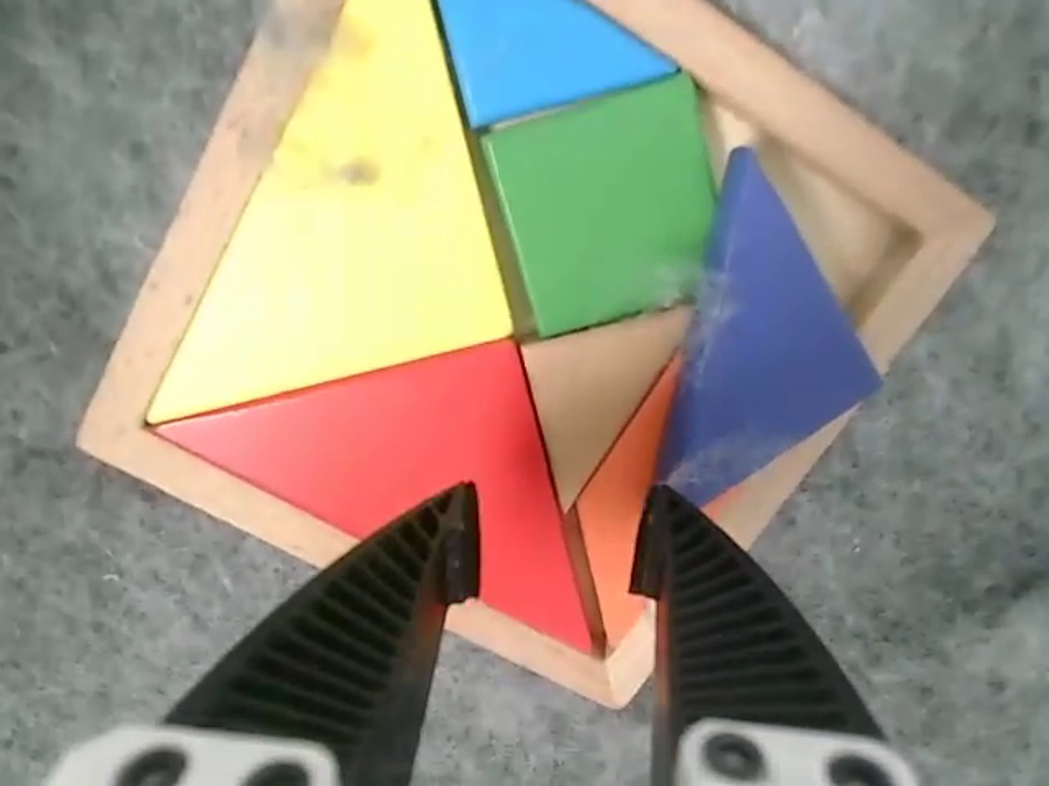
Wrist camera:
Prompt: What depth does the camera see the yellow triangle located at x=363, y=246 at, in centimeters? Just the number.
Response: 12.4

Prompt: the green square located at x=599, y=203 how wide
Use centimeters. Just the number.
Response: 3.4

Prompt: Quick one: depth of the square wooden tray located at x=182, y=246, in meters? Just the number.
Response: 0.124

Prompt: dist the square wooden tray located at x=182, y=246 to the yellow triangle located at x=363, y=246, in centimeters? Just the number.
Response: 3.0

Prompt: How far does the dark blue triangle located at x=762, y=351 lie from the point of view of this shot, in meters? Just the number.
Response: 0.126

